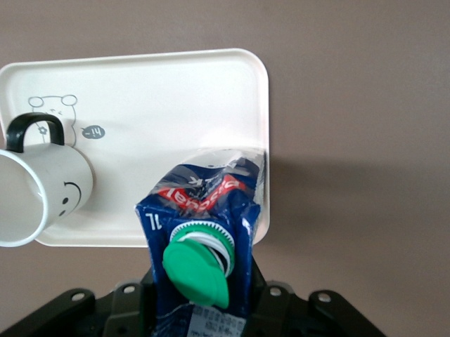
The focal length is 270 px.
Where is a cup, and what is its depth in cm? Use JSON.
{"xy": [46, 178], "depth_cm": 24.9}
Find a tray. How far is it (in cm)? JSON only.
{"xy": [136, 112], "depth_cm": 30.7}
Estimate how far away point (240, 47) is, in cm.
28.5
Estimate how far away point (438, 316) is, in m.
0.331
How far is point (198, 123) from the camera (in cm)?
30.3
